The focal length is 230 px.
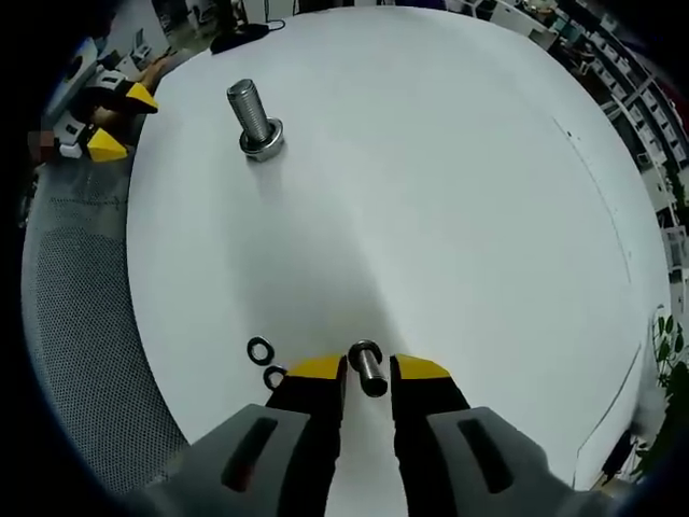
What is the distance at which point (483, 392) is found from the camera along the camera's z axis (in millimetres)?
126

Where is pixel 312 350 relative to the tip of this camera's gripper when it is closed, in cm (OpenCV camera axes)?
(-3.9, 0.3, 0.4)

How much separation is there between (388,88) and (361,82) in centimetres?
2.9

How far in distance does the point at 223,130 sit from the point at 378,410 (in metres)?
0.271

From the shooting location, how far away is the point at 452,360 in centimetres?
13.2

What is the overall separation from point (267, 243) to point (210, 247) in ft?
0.160

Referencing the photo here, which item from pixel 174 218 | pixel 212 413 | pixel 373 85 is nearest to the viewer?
pixel 212 413

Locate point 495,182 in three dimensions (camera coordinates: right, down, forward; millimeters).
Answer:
(120, -64, 163)

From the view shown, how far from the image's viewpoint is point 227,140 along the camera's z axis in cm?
16.6

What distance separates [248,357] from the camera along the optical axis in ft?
0.421

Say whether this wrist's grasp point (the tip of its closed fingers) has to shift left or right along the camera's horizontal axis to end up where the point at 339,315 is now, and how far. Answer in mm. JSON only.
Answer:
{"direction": "left", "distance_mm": 22}

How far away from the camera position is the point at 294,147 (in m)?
0.163

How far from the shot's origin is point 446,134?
0.565 feet

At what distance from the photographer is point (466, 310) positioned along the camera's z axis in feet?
0.458

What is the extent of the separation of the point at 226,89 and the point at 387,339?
12.45 inches

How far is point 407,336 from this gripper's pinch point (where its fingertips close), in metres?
0.022

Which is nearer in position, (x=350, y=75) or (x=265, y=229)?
(x=265, y=229)

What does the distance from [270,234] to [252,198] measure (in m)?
0.034

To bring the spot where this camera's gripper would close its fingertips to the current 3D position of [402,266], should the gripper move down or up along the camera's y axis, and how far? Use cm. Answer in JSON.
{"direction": "up", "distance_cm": 4.9}

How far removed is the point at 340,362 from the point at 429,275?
81mm

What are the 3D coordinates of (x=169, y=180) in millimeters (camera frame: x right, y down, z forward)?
(-185, -75, 157)

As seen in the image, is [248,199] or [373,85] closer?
[248,199]

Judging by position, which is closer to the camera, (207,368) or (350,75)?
(207,368)

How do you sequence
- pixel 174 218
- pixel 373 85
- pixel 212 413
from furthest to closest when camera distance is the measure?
pixel 373 85
pixel 174 218
pixel 212 413

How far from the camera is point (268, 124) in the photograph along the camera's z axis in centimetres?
13.8

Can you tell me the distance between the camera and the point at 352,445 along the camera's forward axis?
0.383 feet

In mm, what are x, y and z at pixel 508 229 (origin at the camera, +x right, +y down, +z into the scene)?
(122, -22, 154)
